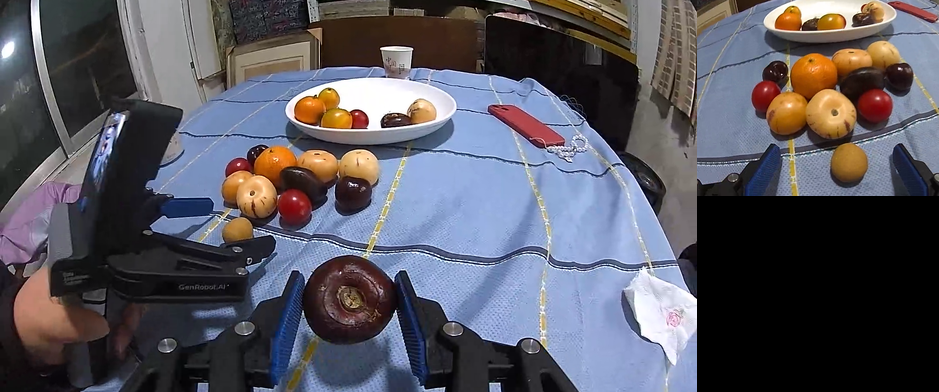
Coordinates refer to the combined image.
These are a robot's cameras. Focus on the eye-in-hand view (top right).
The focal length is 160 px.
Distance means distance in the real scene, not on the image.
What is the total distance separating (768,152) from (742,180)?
0.106ft

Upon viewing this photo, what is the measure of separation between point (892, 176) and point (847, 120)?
2.33 inches

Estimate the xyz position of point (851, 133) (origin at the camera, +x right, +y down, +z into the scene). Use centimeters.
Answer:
(2.9, 3.1, 13.4)

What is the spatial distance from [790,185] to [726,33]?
0.45 metres

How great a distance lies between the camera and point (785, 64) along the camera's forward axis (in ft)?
0.58

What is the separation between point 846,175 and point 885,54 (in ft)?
0.44

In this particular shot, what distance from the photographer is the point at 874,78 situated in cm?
12.8

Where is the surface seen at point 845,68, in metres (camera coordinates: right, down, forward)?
(0.028, -0.030, 0.154)

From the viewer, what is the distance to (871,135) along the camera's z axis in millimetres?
129

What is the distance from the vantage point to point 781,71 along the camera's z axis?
0.554 ft

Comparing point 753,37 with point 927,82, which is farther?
point 753,37

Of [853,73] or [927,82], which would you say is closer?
[853,73]

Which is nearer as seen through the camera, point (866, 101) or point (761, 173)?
point (761, 173)

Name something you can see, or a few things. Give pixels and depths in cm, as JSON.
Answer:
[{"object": "white oval dish", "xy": [828, 35], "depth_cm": 19.1}]

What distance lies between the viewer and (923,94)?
14.9cm

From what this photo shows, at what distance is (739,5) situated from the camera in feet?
3.26

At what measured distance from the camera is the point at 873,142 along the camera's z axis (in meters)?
0.12

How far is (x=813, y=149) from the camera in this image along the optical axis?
129 mm
